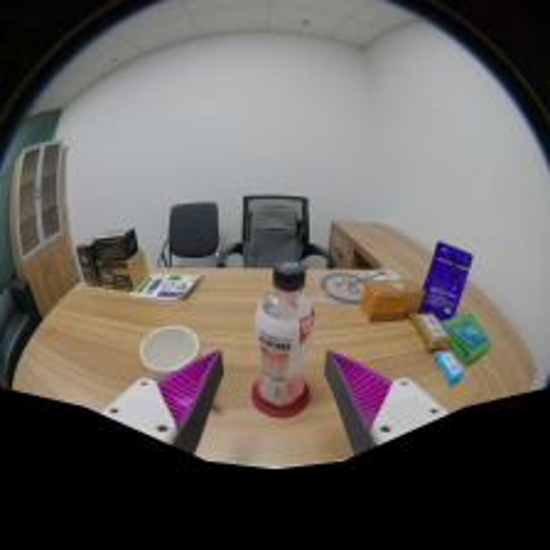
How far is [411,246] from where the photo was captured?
3.243ft

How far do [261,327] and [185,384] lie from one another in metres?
0.11

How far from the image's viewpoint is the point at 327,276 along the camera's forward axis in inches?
25.58

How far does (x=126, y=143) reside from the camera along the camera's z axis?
1275 mm

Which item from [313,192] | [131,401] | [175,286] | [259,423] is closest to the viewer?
[131,401]

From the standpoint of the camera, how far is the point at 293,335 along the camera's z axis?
197 mm

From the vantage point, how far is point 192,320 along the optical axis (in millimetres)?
444

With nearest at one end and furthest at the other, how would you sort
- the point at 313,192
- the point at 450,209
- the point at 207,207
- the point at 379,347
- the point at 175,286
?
1. the point at 379,347
2. the point at 175,286
3. the point at 450,209
4. the point at 207,207
5. the point at 313,192

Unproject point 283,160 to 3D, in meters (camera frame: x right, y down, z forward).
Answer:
(0.063, -0.878, 1.501)

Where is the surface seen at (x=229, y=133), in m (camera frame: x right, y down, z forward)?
(-0.355, -1.088, 1.377)

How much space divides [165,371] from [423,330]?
0.49 meters

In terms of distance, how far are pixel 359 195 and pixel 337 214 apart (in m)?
0.27

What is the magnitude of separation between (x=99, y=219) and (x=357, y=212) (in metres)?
2.48

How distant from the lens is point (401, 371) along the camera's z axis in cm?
31.4

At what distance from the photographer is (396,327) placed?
428 mm

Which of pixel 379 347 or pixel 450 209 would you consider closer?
pixel 379 347

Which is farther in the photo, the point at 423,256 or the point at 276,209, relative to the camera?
the point at 276,209

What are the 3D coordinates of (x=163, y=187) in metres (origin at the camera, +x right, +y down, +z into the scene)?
(-0.938, -0.723, 1.516)

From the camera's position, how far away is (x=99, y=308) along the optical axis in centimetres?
43.9

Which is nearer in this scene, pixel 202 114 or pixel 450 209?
pixel 450 209

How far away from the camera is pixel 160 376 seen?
0.22 metres

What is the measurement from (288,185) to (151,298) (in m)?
1.39

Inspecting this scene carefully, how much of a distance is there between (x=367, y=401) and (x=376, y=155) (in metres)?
1.88
